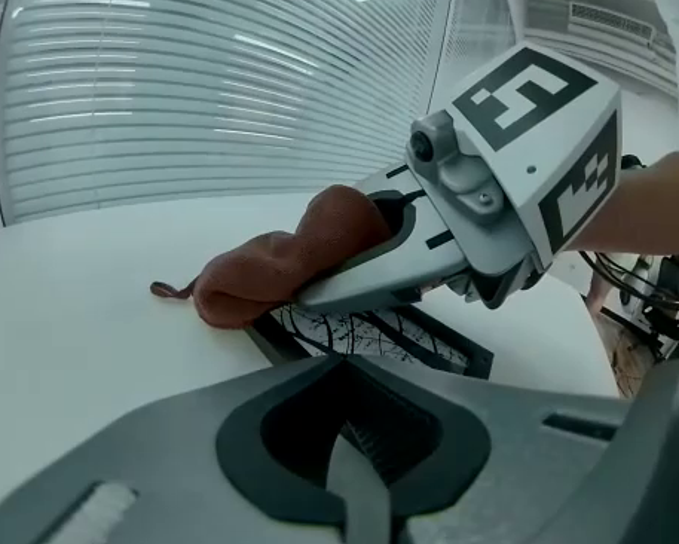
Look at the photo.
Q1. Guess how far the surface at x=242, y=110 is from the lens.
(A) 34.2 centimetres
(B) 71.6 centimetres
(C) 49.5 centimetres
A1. (A)

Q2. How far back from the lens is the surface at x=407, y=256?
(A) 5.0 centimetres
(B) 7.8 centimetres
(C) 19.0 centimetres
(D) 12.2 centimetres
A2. (D)

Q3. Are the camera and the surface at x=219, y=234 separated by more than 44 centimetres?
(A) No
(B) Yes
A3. (A)

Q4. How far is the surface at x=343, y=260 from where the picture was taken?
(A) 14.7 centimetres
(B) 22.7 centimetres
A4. (A)

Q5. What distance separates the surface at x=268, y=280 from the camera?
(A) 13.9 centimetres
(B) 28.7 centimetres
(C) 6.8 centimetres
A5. (A)

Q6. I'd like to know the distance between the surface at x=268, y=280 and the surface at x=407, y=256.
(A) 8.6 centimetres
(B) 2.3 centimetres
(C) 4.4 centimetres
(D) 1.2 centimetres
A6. (A)

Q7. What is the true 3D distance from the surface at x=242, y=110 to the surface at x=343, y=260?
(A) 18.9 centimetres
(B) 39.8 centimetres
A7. (B)

